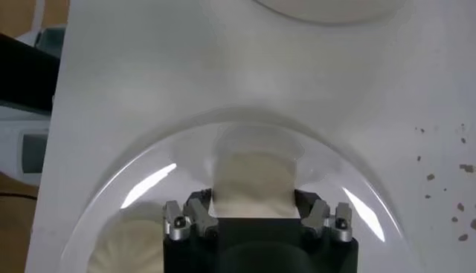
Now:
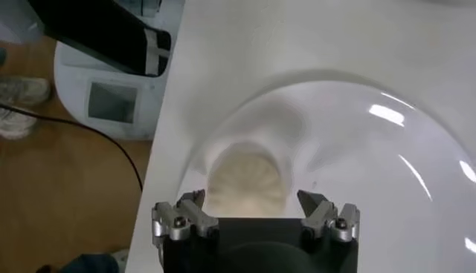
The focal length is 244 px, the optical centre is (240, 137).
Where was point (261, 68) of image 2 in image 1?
[152, 116]
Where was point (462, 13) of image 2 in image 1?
[349, 34]
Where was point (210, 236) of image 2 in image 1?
on the gripper
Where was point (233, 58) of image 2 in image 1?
[121, 109]
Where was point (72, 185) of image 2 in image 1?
[18, 250]
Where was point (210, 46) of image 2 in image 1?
[94, 99]
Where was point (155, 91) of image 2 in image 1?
hidden
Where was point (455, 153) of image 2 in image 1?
[360, 180]
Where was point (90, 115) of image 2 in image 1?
[24, 170]
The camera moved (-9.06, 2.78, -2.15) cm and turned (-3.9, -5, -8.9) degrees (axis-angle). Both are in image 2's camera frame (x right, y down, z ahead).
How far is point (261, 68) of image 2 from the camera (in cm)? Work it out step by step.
Match in image 1: (152, 116)
Lens distortion: small
Without the rotation = (152, 116) rotated by (3.9, 5, 8.9) degrees = (180, 88)
Disparity in x = 180 − 261 = -81 px
Pixels from centre = 180 − 240 = -60 px
Depth = (focal length × move right − pixels from centre × move ahead) ÷ disparity = (244 × (-9.06) − (-60) × (-2.15)) ÷ (-81) = (-2210.64 − 129) ÷ (-81) = -2339.64 ÷ (-81) = 28.9 cm
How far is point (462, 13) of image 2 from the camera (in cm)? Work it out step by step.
Match in image 1: (349, 34)
Lens distortion: small
Without the rotation = (349, 34) rotated by (3.9, 5, 8.9) degrees = (397, 30)
Disparity in x = 397 − 462 = -65 px
Pixels from centre = 397 − 240 = 157 px
Depth = (focal length × move right − pixels from centre × move ahead) ÷ disparity = (244 × (-9.06) − 157 × (-2.15)) ÷ (-65) = (-2210.64 − (-337.55)) ÷ (-65) = -1873.09 ÷ (-65) = 28.8 cm
